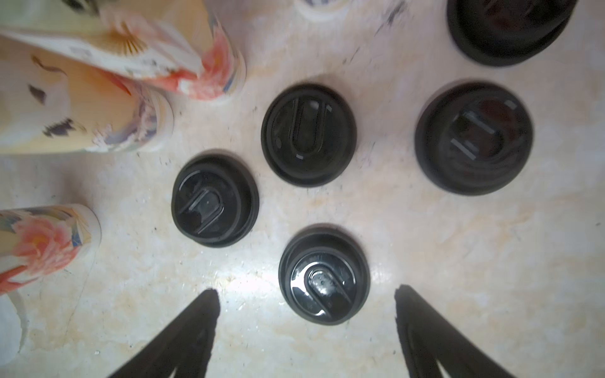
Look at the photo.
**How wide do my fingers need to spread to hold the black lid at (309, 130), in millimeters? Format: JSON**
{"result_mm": 87}

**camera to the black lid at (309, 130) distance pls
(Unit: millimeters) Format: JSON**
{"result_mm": 190}

